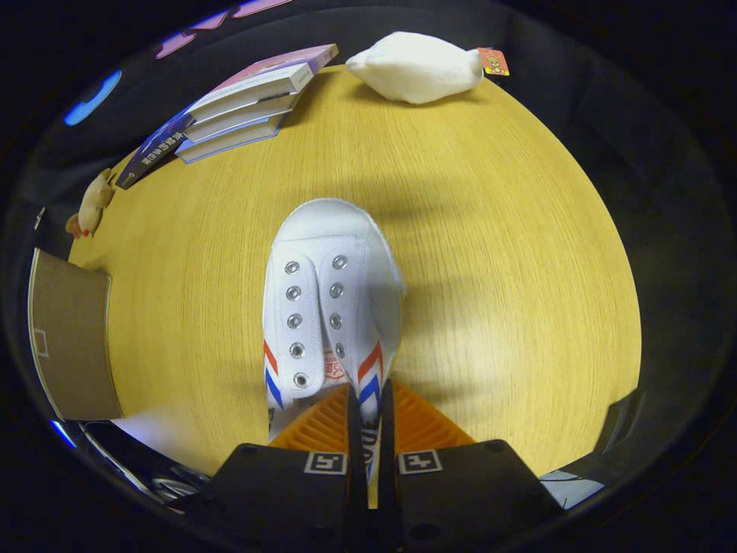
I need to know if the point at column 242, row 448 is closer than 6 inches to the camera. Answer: Yes
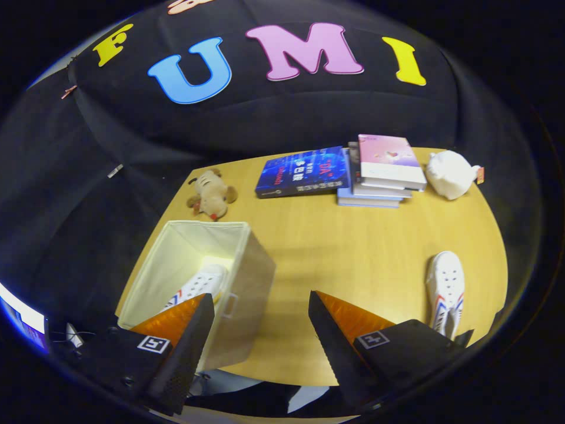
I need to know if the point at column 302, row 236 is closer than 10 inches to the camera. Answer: No
